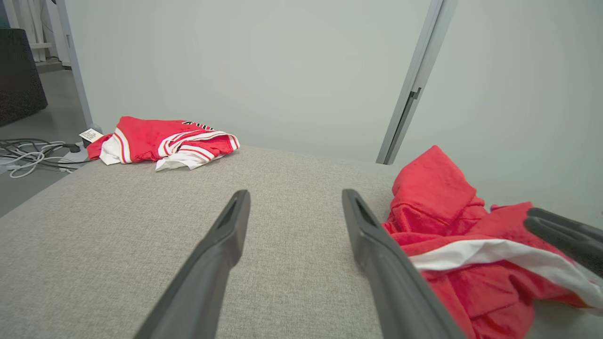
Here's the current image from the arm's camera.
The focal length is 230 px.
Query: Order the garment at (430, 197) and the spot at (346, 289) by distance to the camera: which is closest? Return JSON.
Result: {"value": "spot at (346, 289)"}
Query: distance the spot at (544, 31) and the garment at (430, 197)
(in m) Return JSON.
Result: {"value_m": 0.806}
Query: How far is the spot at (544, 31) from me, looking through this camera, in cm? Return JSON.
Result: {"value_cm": 60.9}
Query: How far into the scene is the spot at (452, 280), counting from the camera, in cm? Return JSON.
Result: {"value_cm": 19.3}
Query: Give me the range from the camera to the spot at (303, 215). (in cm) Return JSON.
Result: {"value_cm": 29.0}
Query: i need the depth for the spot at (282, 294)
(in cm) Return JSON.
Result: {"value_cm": 20.0}
